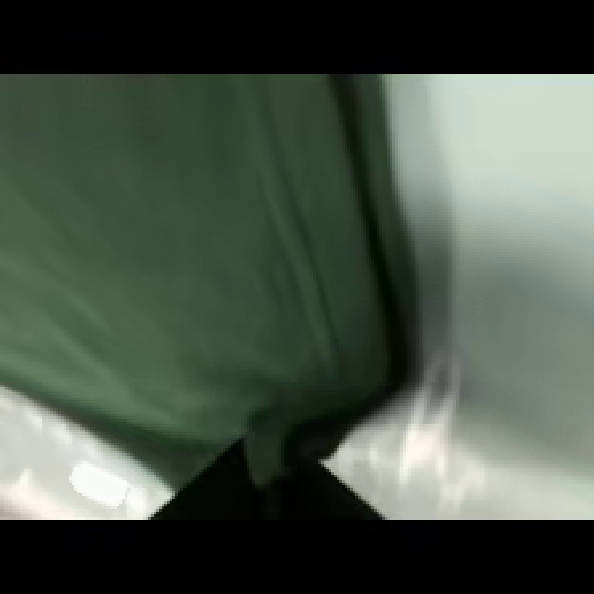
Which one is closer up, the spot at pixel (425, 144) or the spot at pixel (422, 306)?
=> the spot at pixel (425, 144)
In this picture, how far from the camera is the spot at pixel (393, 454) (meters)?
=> 0.16 metres
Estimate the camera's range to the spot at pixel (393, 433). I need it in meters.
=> 0.16 metres
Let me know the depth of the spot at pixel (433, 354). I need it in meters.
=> 0.13 metres
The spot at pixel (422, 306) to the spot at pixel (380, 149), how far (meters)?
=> 0.03 metres
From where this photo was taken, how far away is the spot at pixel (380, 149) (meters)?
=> 0.11 metres
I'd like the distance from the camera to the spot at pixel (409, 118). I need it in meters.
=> 0.10 metres
